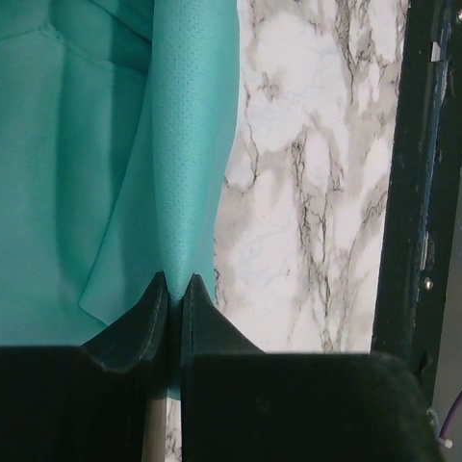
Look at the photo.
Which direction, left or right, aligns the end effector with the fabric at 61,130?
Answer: Looks like left.
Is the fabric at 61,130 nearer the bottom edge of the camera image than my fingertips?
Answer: No.
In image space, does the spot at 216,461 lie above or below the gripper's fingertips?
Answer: The spot at 216,461 appears below the gripper's fingertips in the photo.
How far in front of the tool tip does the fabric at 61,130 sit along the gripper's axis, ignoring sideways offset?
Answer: The fabric at 61,130 is 4.3 cm ahead.
